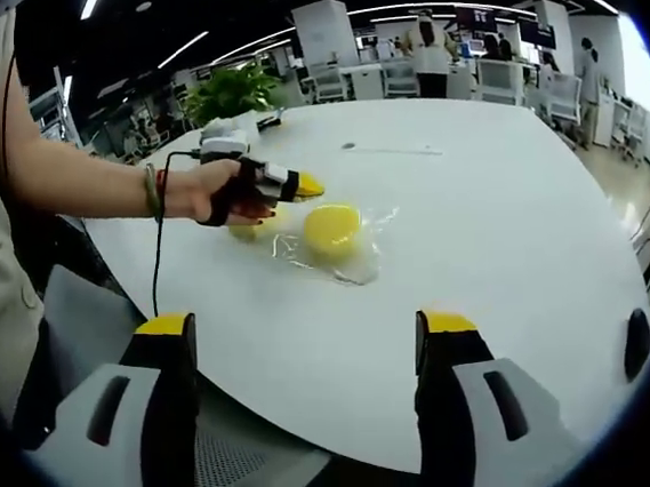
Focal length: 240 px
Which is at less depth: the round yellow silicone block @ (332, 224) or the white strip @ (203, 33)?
The nearer one is the round yellow silicone block.
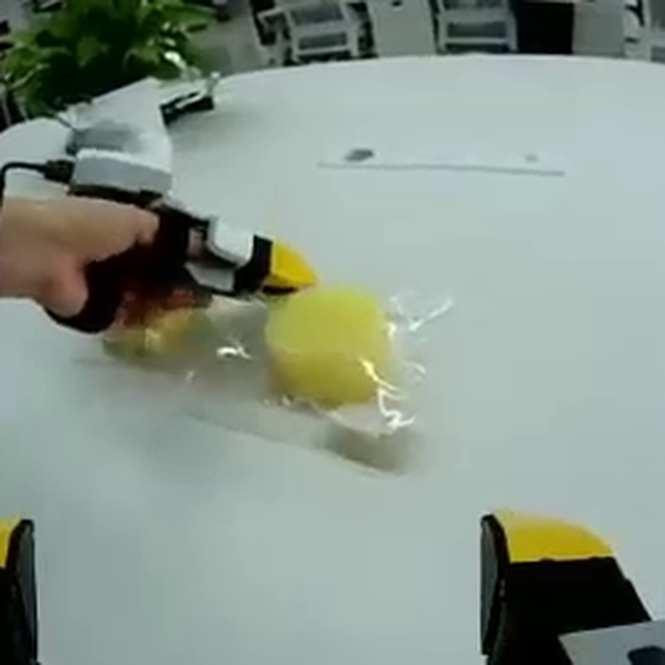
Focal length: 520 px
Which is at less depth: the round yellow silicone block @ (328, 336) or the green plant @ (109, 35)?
The nearer one is the round yellow silicone block.
